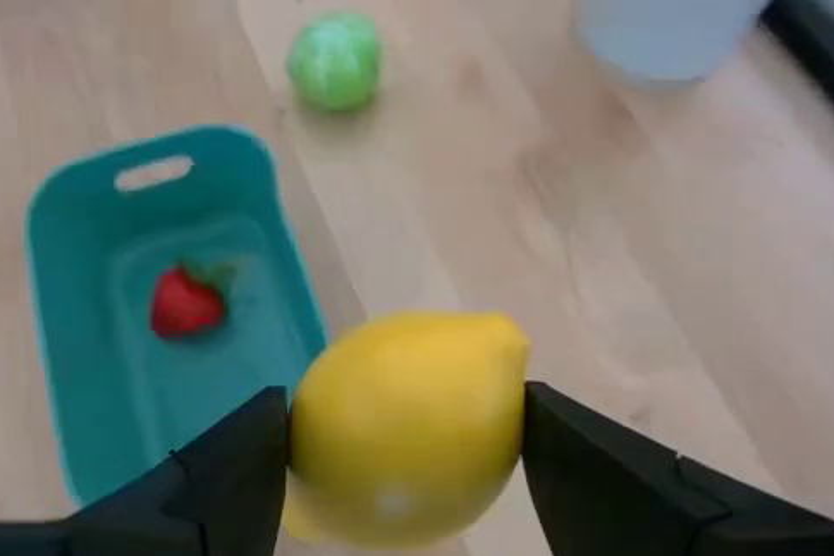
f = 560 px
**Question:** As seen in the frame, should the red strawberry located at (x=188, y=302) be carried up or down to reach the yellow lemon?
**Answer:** down

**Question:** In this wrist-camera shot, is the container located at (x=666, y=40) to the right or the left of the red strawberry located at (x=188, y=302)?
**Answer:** right

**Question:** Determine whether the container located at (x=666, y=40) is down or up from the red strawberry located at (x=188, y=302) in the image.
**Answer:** up

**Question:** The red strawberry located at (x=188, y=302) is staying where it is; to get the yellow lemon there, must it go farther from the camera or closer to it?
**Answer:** farther

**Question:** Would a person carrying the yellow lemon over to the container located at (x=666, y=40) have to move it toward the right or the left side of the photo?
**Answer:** right

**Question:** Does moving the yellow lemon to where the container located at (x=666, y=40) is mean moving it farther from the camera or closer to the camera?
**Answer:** farther

